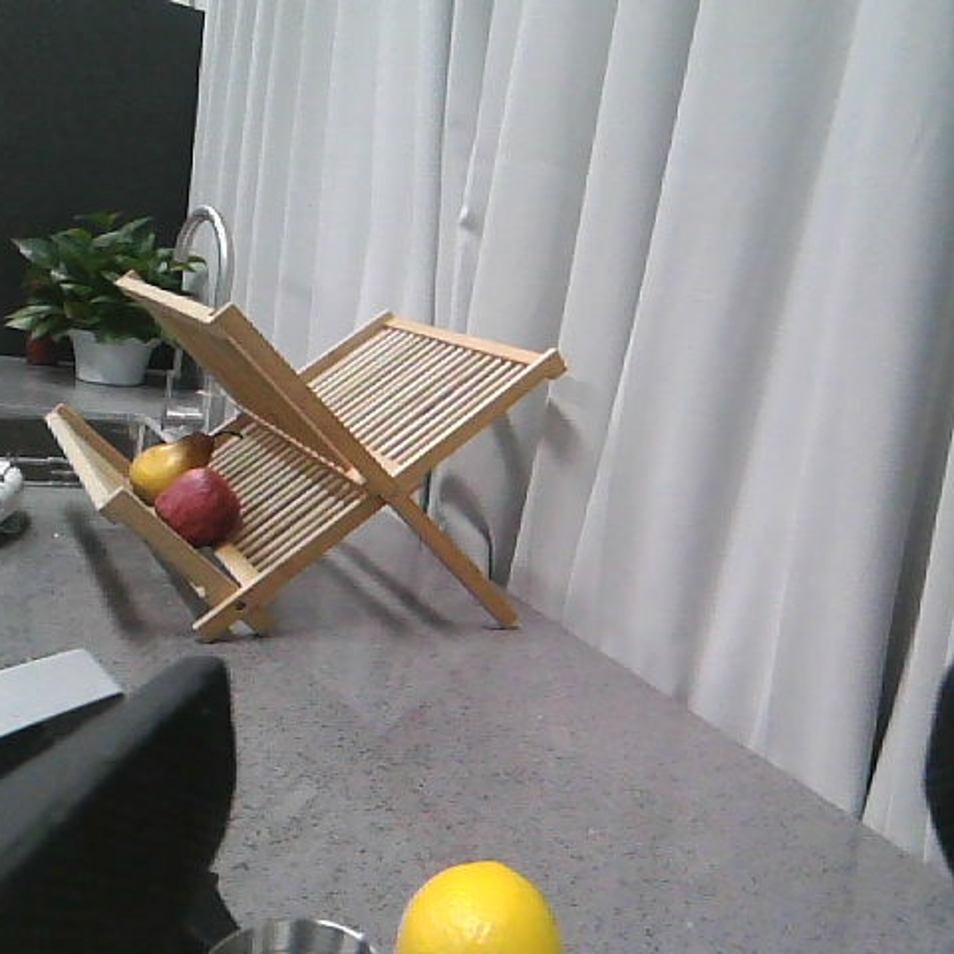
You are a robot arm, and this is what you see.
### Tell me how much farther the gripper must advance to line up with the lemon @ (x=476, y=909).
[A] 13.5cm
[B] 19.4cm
[B] 19.4cm

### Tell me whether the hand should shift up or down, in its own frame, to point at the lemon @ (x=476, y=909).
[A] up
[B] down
[B] down

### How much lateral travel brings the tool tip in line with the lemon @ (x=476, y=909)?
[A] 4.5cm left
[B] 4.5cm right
[A] 4.5cm left

